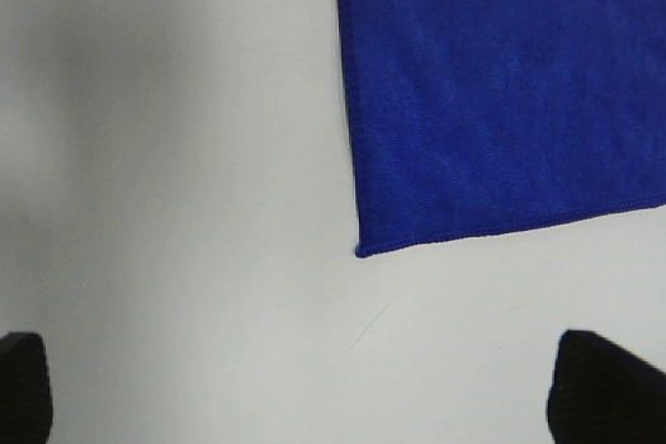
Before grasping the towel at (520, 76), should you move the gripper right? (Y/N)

Y

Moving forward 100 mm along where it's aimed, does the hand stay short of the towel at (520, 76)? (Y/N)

Y

